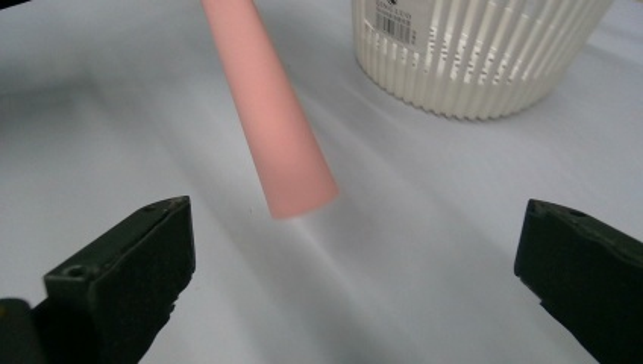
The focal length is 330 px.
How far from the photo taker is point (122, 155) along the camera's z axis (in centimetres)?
22.5

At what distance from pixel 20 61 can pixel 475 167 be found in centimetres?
40.8

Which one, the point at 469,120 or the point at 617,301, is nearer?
the point at 617,301

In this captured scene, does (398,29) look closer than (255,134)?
No

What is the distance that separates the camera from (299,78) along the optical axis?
0.842 feet

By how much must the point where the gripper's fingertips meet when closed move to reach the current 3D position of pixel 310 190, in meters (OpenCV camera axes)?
(-0.013, -0.003, 0.015)

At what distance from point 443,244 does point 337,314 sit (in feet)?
0.208

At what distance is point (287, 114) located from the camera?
13.5cm

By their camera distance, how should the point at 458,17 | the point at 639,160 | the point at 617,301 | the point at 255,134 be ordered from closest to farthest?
the point at 617,301 < the point at 255,134 < the point at 458,17 < the point at 639,160

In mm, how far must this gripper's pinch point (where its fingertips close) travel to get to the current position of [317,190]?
19

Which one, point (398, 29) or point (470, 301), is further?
point (398, 29)

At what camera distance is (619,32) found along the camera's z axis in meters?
0.256

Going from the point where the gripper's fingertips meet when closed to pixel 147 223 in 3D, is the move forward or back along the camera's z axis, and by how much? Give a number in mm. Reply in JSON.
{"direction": "back", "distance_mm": 39}

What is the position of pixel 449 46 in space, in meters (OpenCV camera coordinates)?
(0.069, -0.072, 0.175)

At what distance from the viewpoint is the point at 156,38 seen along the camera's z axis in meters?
0.316

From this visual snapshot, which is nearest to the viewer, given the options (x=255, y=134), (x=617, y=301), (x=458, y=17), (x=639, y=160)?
(x=617, y=301)

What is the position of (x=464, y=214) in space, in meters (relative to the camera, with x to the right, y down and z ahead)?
(0.076, 0.017, 0.174)

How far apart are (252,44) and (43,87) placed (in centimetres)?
25.4

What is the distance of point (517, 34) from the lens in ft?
0.532

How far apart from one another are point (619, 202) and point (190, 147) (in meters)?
0.252

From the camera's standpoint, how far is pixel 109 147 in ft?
0.757

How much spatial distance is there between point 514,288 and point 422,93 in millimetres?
123

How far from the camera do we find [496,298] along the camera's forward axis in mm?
148

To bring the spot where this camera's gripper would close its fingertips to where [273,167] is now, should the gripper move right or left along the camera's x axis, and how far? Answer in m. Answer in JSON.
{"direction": "left", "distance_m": 0.027}

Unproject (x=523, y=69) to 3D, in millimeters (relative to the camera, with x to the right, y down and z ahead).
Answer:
(111, -62, 179)

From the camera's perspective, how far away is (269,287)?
6.34 inches

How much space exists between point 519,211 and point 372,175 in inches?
3.15
